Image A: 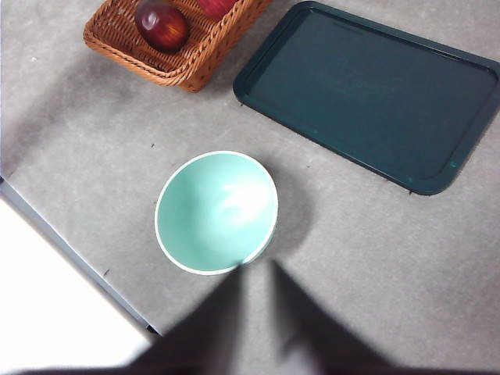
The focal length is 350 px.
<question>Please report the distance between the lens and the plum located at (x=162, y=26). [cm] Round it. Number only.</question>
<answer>44</answer>
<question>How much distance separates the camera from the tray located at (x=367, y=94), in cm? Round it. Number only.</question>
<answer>39</answer>
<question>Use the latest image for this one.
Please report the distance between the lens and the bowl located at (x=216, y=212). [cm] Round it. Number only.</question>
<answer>38</answer>
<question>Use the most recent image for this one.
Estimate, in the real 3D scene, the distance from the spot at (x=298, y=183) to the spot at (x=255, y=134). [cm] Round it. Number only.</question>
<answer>8</answer>
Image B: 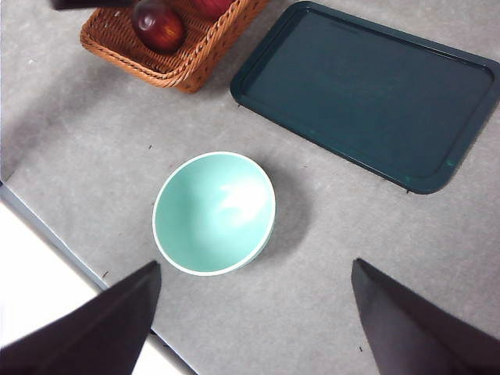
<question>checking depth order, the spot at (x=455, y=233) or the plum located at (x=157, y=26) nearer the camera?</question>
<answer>spot at (x=455, y=233)</answer>
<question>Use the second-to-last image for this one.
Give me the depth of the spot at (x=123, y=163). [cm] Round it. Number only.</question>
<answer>44</answer>
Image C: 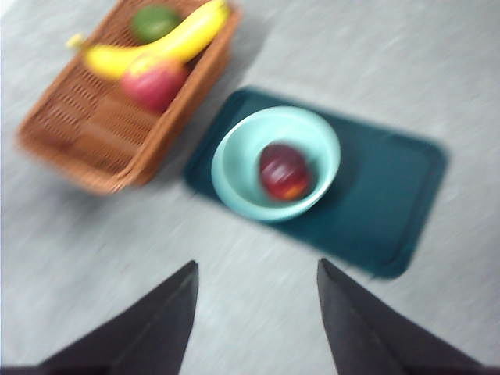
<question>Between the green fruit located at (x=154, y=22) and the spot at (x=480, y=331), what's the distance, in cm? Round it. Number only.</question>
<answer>51</answer>
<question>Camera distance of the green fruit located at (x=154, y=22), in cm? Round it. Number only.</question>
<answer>48</answer>
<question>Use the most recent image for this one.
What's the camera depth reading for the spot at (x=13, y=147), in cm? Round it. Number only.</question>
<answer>51</answer>
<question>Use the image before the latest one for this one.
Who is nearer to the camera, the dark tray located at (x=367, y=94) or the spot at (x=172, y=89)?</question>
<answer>dark tray located at (x=367, y=94)</answer>
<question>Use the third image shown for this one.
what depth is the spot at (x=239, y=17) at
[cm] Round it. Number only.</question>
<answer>44</answer>
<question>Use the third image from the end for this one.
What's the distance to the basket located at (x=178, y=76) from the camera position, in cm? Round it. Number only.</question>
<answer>39</answer>
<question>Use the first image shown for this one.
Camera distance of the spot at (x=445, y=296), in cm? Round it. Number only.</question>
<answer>30</answer>
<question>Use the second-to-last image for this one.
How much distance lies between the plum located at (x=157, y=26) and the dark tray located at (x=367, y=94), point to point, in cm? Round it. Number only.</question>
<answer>27</answer>
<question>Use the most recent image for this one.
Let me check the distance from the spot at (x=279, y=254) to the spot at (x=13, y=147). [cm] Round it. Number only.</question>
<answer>42</answer>
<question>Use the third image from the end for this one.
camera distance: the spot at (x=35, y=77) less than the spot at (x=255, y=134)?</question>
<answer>nope</answer>
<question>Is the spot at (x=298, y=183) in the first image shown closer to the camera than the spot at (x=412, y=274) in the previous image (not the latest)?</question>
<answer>nope</answer>
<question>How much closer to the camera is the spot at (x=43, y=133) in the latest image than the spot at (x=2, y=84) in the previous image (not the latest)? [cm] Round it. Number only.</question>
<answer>11</answer>
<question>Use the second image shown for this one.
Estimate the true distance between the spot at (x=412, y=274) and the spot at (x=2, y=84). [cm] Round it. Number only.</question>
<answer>64</answer>
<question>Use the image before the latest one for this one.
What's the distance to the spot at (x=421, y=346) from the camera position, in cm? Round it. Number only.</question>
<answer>8</answer>
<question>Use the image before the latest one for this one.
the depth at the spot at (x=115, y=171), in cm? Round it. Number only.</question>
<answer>44</answer>
